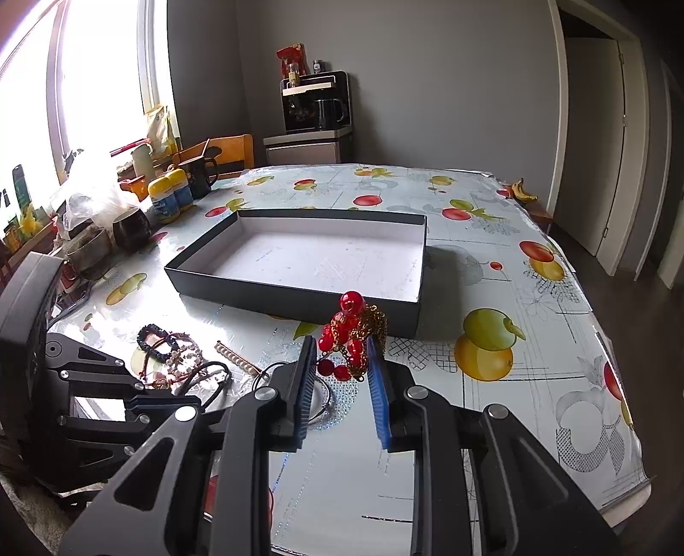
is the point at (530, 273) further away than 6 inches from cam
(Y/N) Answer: Y
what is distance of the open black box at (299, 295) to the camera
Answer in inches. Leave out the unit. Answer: 8.7
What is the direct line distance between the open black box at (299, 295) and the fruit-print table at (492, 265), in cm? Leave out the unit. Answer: 23.4
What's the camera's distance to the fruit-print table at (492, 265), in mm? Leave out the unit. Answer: 286
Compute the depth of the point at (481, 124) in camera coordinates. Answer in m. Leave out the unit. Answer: 1.114
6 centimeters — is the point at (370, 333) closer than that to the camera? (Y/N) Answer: N
